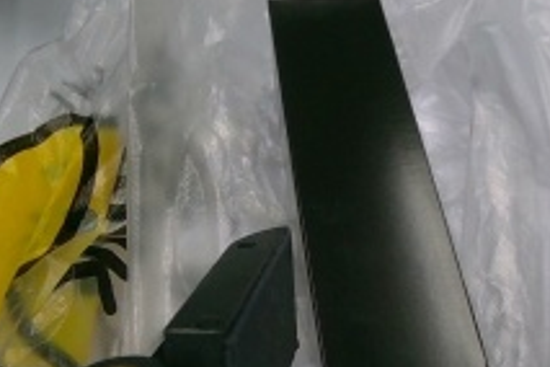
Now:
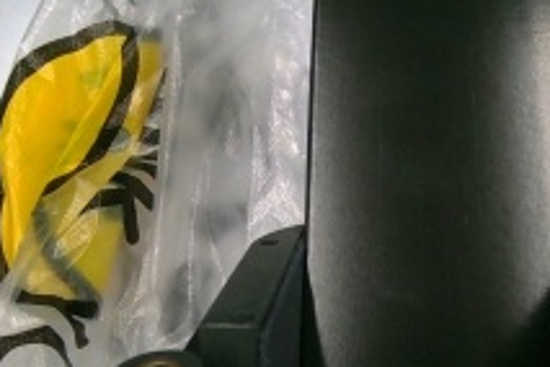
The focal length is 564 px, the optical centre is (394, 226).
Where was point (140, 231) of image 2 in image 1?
[117, 301]
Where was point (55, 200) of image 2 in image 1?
[28, 279]
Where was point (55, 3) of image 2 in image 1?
[12, 105]
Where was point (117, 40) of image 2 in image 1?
[75, 129]
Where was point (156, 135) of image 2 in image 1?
[122, 210]
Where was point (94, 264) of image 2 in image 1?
[73, 338]
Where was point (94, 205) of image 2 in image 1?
[68, 278]
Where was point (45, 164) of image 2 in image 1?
[13, 251]
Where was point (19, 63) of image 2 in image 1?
out of view
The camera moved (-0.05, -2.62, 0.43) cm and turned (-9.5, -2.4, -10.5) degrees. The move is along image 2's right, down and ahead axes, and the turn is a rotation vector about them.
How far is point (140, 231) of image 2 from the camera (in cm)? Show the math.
Same point in image 1: (117, 301)
Lens distortion: small
Corrected for the turn = (117, 301) rotated by (9.5, 2.4, 10.5) degrees = (146, 159)
Disparity in y = 159 - 231 = -72 px
Pixels from centre = 159 - 226 = -67 px
Depth = (focal length * move down - pixels from centre * move ahead) / disparity = (564 * (-2.62) - (-67) * 0.43) / (-72) = (-1477.68 - (-28.81)) / (-72) = -1448.87 / (-72) = 20.1 cm
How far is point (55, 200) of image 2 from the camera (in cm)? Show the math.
Same point in image 1: (28, 279)
Lens distortion: small
Corrected for the turn = (28, 279) rotated by (9.5, 2.4, 10.5) degrees = (63, 121)
Disparity in y = 121 - 200 = -79 px
Pixels from centre = 121 - 226 = -105 px
Depth = (focal length * move down - pixels from centre * move ahead) / disparity = (564 * (-2.62) - (-105) * 0.43) / (-79) = (-1477.68 - (-45.15)) / (-79) = -1432.53 / (-79) = 18.1 cm
